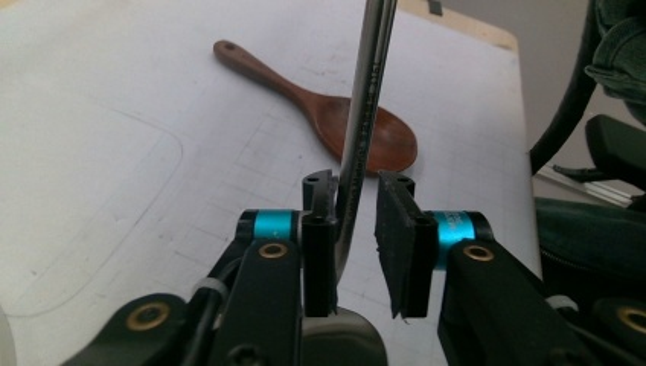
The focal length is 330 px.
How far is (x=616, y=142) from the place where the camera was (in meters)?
0.345

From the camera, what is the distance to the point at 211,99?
282 mm

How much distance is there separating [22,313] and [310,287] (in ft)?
0.601

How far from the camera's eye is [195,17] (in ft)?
1.142

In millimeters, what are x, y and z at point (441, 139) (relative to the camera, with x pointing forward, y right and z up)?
(311, 111, 40)

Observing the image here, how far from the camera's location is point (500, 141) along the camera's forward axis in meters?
0.327

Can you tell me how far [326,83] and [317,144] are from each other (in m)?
0.082

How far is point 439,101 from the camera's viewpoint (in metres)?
0.346

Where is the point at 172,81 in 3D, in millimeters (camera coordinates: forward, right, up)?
(286, -131, 88)

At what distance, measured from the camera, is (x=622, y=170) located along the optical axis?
0.337m

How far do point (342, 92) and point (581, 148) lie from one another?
1.368m

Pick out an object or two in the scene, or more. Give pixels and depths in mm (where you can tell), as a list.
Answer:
- shaft (369, 75)
- dark red-brown wooden spoon (395, 145): 277 mm

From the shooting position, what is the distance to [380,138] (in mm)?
282

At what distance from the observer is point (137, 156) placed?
0.236 m

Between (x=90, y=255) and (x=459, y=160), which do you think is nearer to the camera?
(x=90, y=255)

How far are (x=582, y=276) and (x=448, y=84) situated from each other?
22.9cm

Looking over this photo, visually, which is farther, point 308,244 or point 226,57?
point 226,57

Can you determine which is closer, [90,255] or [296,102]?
[90,255]
